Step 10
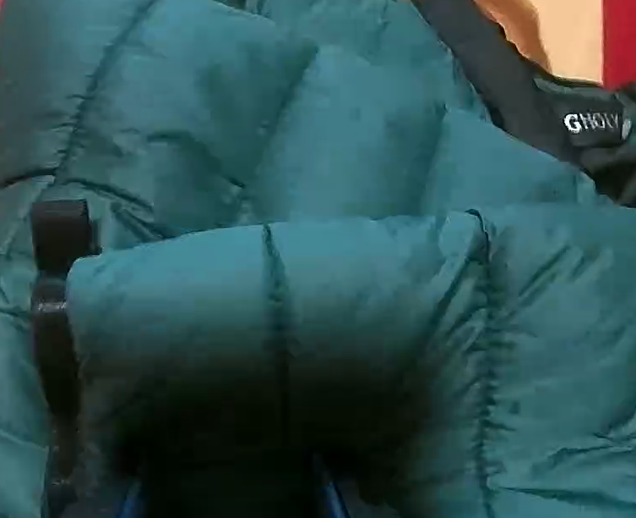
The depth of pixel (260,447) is 0.104 m.
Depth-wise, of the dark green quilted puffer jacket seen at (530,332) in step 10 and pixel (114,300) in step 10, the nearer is pixel (114,300) in step 10.
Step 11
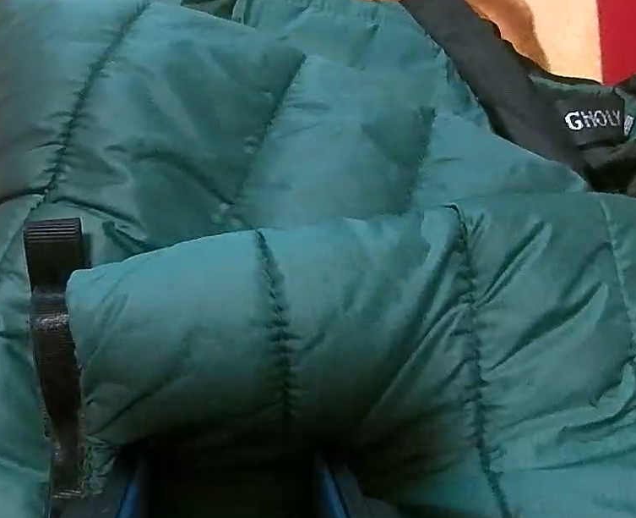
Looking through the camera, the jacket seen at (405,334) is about 0.106 m away.
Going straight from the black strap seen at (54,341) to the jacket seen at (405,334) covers 0.070 m.
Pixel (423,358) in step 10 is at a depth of 0.109 m.
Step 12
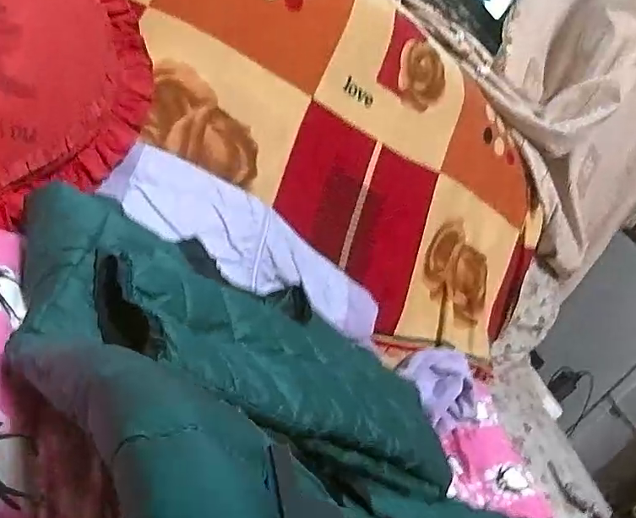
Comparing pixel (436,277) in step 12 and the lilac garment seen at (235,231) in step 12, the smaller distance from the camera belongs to the lilac garment seen at (235,231) in step 12.
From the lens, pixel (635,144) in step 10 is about 0.211 m away.
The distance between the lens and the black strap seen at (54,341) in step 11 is 0.088 m.
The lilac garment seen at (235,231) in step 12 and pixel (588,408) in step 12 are 1.142 m apart.
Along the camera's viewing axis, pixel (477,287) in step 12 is 0.932 m out.
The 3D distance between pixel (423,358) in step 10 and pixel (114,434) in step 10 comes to 0.067 m.
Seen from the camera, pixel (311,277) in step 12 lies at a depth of 0.702 m.
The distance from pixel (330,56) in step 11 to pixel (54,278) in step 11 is 0.121 m.
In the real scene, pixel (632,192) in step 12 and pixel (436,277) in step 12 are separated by 0.875 m, point to point.
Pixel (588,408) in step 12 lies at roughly 1.257 m from the camera.
